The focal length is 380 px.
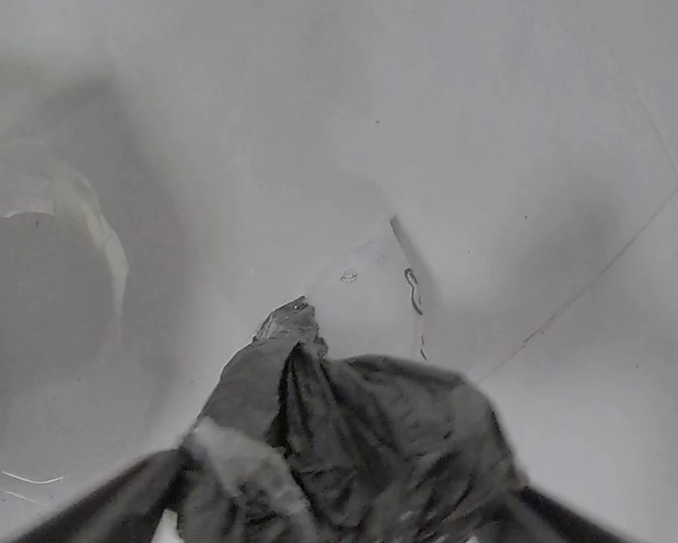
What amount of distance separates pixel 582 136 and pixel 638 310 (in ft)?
0.462

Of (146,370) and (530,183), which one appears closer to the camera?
(146,370)

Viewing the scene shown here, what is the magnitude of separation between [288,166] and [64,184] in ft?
0.450

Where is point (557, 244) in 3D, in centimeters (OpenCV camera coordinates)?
(15.1, -1.8, 24.6)

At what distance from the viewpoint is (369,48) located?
22.4 cm

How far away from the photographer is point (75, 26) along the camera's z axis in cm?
19.2

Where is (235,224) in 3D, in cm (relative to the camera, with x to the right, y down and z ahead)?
(-5.8, -2.6, 21.2)

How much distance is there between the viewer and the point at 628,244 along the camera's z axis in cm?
25.8

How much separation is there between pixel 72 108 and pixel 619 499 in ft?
1.686

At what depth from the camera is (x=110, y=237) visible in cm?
20.0

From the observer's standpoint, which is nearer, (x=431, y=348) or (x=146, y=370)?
(x=146, y=370)

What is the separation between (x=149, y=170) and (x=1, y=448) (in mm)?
209

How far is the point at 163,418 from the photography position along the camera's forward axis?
8.03 inches

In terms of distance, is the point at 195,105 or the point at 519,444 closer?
the point at 195,105

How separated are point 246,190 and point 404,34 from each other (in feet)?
0.485

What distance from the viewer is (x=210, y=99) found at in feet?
0.684

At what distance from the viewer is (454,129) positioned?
9.19 inches

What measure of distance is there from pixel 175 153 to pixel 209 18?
9.3 centimetres

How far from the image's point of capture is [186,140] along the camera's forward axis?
20.6 cm

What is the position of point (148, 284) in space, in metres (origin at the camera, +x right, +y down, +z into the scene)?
(-0.108, 0.008, 0.203)

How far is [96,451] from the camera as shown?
196mm
